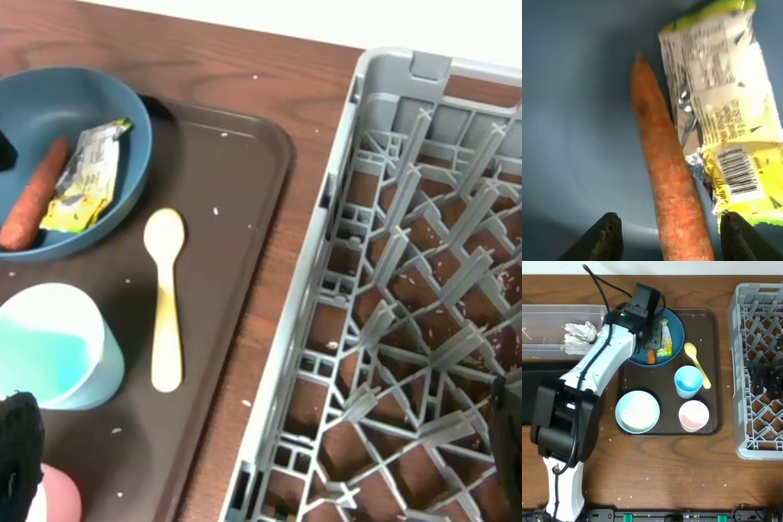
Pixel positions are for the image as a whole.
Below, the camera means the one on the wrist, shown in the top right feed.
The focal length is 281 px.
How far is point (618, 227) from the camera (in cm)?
8.8
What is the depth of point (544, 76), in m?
0.153
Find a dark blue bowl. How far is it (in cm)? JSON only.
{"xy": [529, 145], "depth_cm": 15.1}
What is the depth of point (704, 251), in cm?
13.9
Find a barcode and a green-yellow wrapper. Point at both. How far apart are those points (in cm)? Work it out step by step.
Barcode: at (741, 171), depth ~ 14.7 cm
Green-yellow wrapper: at (730, 109), depth ~ 15.1 cm
Gap across the image ~ 3.3 cm
Depth gap = 15.1 - 14.7 = 0.4 cm
Distance = sqrt(gap across the image**2 + depth gap**2) = sqrt(3.3**2 + 0.4**2) = 3.3 cm
